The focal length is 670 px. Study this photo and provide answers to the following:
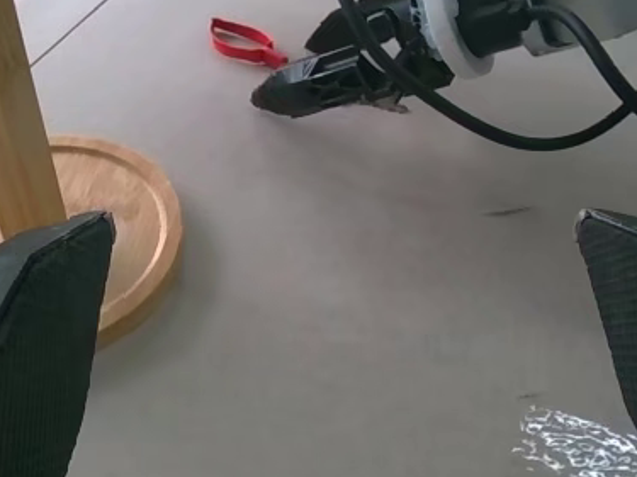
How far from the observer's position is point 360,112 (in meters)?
0.40

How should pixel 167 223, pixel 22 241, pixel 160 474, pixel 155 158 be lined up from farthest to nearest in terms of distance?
pixel 155 158
pixel 167 223
pixel 160 474
pixel 22 241

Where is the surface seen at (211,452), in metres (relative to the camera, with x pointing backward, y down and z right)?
(-0.252, 0.080, -0.040)

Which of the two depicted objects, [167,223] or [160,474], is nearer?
[160,474]

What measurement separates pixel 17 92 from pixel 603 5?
239 millimetres

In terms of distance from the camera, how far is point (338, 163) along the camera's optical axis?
366 mm

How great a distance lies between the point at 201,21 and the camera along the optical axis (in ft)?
1.50

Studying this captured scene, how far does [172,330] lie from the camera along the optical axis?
286 millimetres

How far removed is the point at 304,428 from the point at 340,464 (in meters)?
0.02

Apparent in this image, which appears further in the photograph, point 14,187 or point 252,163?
point 252,163

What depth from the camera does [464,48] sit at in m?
0.31

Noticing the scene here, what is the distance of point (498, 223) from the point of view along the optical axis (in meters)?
0.34

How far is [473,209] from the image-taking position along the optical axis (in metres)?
0.35

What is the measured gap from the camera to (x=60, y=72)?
40.6 centimetres

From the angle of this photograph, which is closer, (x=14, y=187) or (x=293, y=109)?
(x=14, y=187)

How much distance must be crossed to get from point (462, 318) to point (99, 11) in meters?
0.33

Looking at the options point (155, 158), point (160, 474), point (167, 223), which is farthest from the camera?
point (155, 158)

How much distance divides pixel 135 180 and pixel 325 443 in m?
0.15

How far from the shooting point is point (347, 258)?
1.051 ft

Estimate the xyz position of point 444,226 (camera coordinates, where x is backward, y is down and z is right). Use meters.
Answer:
(-0.339, -0.006, 0.062)

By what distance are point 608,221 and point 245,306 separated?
0.22 meters

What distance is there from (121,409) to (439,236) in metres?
0.17

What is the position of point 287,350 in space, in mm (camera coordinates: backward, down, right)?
(-285, 47, -13)
